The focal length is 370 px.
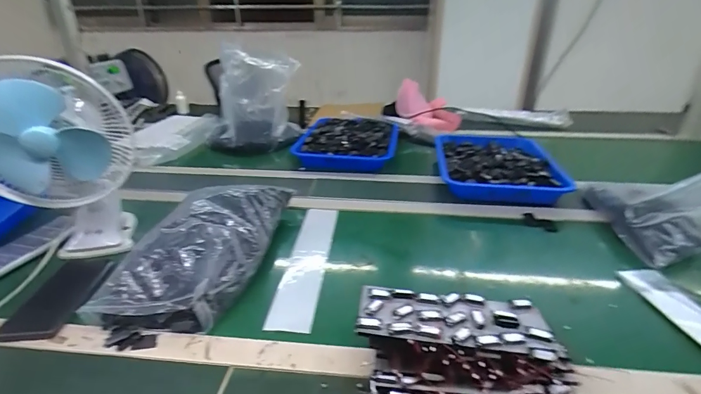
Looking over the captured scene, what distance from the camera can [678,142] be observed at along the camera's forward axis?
3.694ft

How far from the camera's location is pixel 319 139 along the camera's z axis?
1.005 m

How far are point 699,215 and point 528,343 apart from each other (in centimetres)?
47.4

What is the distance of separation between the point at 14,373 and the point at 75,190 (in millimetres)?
259

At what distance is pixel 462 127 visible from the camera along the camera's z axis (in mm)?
1271

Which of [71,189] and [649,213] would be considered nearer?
[71,189]

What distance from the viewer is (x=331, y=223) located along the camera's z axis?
2.397ft

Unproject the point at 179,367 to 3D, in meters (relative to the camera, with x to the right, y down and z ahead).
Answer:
(-0.198, 0.198, 0.431)

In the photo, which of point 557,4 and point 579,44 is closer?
point 557,4

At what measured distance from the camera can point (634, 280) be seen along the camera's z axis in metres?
0.556

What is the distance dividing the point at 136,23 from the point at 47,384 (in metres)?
2.185

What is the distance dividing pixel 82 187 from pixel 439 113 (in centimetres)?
102.0

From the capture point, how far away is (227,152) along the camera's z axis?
1.028 metres

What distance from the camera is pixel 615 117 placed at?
1.249 meters

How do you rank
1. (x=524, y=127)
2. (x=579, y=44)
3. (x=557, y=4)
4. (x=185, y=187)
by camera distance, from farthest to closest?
(x=579, y=44) → (x=557, y=4) → (x=524, y=127) → (x=185, y=187)

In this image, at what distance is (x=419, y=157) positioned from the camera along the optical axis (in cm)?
111.6

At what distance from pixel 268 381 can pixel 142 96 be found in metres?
1.422

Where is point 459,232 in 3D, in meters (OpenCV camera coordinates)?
(0.212, 0.069, 0.726)

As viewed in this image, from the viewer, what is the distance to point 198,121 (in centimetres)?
126.3

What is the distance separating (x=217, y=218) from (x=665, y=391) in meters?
0.607

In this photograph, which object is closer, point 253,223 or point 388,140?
point 253,223

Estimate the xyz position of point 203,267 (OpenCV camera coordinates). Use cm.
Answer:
(-19.9, 9.6, 50.5)

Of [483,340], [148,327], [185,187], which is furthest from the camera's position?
[185,187]
